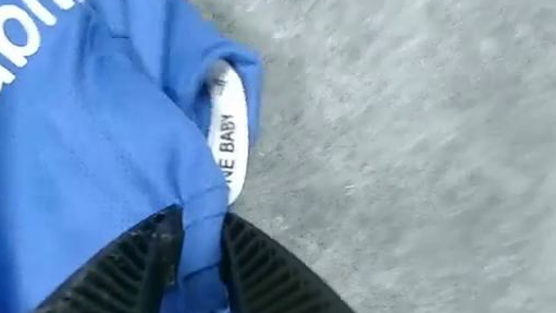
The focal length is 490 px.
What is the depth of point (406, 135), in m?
0.171
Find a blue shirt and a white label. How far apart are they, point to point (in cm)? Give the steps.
Blue shirt: pixel (48, 106), depth ≈ 13.6 cm
White label: pixel (227, 137), depth ≈ 14.5 cm
Offset across the image ≈ 5.0 cm
Depth offset = 14.5 - 13.6 = 0.9 cm
Straight-line distance = √(offset across the image² + depth offset²) = √(5.0² + 0.9²) = 5.1 cm
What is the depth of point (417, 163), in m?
0.174
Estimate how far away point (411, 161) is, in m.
0.174
